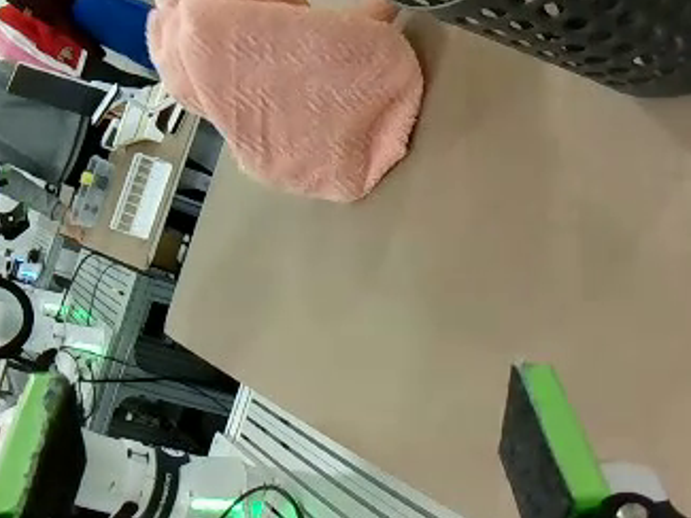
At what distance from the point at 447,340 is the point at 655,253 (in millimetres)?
210

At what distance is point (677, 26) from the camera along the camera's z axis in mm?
398

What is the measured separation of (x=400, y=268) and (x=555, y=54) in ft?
1.021

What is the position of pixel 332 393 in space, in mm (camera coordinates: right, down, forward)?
(-11, 134, 756)

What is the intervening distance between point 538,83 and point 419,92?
0.599ft

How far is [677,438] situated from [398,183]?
0.421 meters

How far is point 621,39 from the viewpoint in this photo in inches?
16.16

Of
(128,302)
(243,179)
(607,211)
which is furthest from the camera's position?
(128,302)

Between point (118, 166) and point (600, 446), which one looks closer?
point (600, 446)

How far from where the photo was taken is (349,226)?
83.0 cm

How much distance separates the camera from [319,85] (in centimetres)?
75.4

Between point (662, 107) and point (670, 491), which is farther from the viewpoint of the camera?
point (662, 107)

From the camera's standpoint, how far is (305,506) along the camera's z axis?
0.988m

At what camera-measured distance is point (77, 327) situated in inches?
97.15

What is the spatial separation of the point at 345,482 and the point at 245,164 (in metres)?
0.412

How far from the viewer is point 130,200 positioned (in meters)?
2.433

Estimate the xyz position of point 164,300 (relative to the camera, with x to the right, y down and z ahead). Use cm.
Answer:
(-53.8, 12.9, 226.6)

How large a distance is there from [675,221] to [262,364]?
0.557 metres

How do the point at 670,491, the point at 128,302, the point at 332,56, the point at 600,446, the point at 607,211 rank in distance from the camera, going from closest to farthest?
the point at 670,491 < the point at 600,446 < the point at 607,211 < the point at 332,56 < the point at 128,302

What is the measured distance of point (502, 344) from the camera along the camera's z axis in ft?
1.890

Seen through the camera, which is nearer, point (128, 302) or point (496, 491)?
point (496, 491)

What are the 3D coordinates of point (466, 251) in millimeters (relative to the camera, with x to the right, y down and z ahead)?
(103, -5, 647)

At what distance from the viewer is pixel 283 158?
0.794 m
